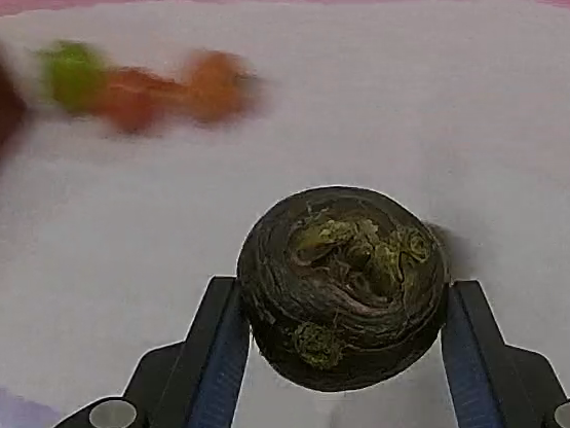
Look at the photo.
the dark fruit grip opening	1.5 in
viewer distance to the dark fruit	4.1 in
